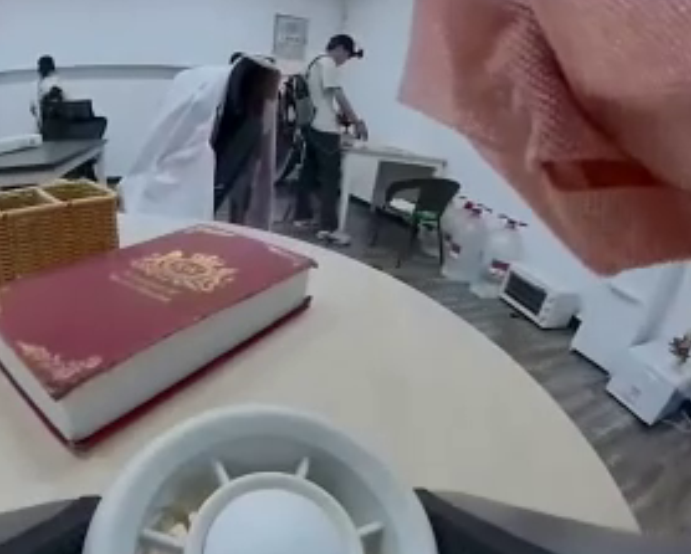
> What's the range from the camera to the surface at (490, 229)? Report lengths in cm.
Depth: 274.8cm.
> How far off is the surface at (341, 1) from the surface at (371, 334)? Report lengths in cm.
About 544.1cm apart.
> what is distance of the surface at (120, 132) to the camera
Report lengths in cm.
I'd say 379.7cm.
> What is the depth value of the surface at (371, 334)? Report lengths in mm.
About 370mm.
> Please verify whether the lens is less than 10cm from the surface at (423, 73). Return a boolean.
False
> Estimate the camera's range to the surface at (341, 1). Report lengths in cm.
Somewhere near 442.6cm.
